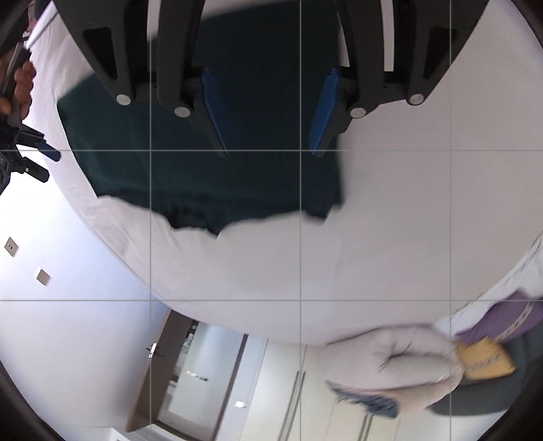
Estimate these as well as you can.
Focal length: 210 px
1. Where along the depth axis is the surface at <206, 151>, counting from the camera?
It's roughly 22 cm from the lens.
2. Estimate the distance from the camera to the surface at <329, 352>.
94 cm or so.
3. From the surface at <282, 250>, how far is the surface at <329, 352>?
The distance is about 99 cm.
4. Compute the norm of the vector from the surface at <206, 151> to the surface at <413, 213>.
Best guess: 29 cm.
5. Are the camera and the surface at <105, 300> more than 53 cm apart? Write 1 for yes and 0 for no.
1
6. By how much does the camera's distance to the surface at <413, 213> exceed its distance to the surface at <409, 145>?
7 cm farther.
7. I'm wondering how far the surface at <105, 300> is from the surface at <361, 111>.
Around 197 cm, point to point.
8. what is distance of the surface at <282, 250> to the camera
I'd say 37 cm.
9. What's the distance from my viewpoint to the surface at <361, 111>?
Estimated at 7 cm.
